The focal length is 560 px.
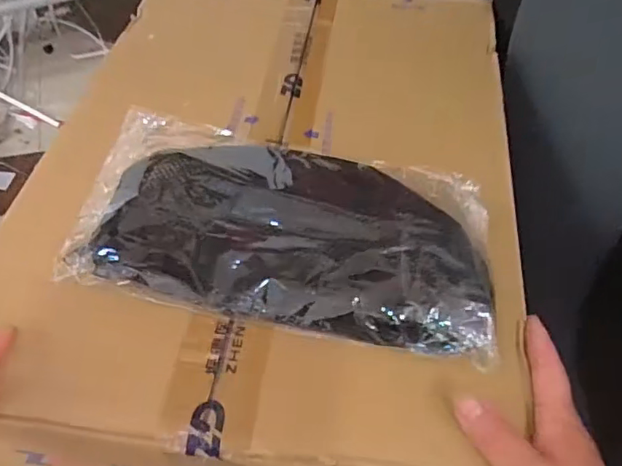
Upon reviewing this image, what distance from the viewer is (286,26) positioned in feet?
1.967

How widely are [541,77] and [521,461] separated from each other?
1.296 feet

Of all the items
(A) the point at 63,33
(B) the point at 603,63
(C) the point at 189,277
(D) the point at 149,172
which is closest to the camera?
(C) the point at 189,277

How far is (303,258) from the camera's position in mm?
380

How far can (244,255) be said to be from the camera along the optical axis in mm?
387

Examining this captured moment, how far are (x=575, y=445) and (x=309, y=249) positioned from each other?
7.81 inches

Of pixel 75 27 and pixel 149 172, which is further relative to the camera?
pixel 75 27

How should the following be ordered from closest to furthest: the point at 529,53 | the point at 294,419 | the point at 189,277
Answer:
the point at 294,419 < the point at 189,277 < the point at 529,53

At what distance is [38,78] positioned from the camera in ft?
4.864

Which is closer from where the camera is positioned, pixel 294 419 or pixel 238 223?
pixel 294 419

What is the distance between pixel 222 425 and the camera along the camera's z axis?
0.331 m

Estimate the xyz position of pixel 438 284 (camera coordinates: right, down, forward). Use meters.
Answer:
(0.084, 0.034, 0.365)

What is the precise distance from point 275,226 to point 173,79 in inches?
8.34

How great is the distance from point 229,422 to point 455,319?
15.4 centimetres

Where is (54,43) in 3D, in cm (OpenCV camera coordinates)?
(-72.7, -53.7, 157.2)

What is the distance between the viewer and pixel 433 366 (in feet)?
1.138

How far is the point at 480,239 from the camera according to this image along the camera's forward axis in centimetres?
40.4

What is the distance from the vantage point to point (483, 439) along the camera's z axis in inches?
12.53

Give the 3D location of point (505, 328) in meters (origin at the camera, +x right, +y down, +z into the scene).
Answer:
(0.134, 0.066, 0.383)

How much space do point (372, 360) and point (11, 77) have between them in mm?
1488

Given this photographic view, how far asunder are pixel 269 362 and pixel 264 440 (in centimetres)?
4.8

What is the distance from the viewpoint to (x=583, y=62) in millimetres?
516

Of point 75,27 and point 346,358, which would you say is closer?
point 346,358
